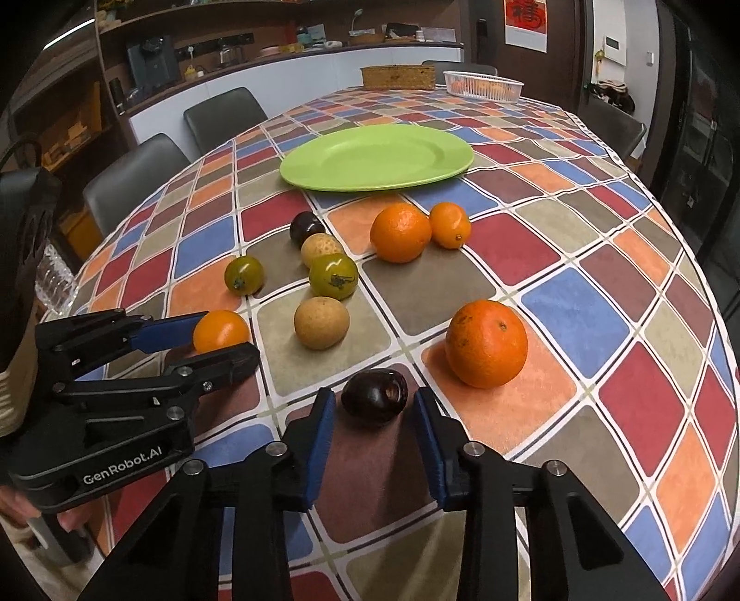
the point at (317, 291) observed depth (cm) = 16.3
the point at (537, 432) observed depth (cm) = 11.2
the dark plum at (374, 396) observed depth (cm) = 11.0
the point at (224, 157) observed depth (cm) = 42.9
the point at (169, 187) observed depth (cm) = 39.5
the point at (360, 269) observed depth (cm) = 18.7
depth difference (the point at (576, 279) farther than the point at (304, 382)) (cm) = 2.6
Euclidean distance the dark plum at (374, 396) to the point at (224, 157) (cm) = 54.9
